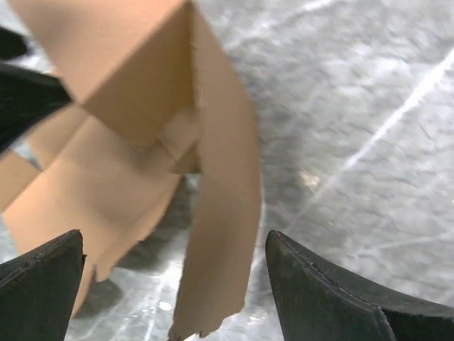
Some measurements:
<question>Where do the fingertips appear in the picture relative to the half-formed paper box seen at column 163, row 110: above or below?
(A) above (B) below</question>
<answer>B</answer>
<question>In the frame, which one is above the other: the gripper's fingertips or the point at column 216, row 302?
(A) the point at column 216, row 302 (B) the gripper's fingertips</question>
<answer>B</answer>
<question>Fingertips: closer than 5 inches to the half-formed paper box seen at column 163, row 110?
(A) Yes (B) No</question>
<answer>A</answer>
